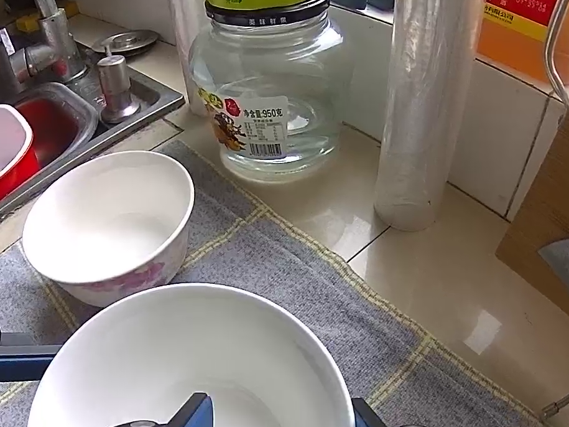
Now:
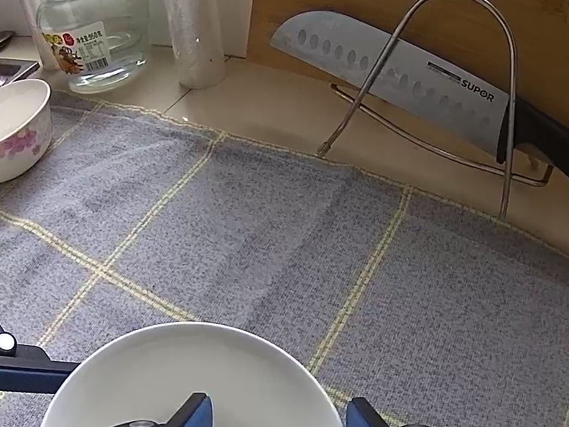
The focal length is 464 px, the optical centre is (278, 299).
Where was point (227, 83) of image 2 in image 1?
[439, 232]
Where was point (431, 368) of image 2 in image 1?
out of view
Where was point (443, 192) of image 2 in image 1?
out of view
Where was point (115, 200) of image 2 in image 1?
hidden
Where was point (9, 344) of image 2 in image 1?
moved
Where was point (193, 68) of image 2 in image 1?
[402, 200]
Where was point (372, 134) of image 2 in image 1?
out of view
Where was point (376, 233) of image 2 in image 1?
out of view
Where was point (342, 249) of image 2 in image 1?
out of view
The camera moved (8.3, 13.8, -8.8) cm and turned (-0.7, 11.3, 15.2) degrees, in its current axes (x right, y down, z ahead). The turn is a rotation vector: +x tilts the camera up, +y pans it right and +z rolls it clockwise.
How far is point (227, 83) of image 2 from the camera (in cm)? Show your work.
Match in image 1: (439, 232)
Lens distortion: too large to triangulate
Depth: about 41.2 cm
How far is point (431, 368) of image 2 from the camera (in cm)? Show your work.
Match in image 1: out of view, so can't triangulate
Depth: about 24.7 cm
